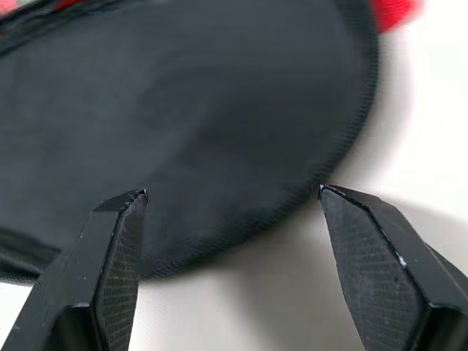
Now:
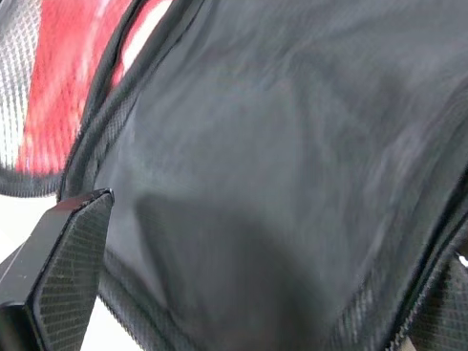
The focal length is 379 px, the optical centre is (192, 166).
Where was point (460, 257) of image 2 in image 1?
on the gripper
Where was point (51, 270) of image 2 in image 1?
on the gripper
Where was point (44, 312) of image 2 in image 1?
on the gripper
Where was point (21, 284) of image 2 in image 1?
on the gripper
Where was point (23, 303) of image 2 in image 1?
on the gripper
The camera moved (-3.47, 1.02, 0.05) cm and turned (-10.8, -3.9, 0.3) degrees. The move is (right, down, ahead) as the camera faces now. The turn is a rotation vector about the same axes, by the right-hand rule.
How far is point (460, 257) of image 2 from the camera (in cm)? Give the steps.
In image 1: it moves with the camera, so can't triangulate
Estimated depth ~ 6.8 cm
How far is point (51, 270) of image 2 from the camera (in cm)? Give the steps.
In image 1: it moves with the camera, so can't triangulate
Estimated depth ~ 6.5 cm
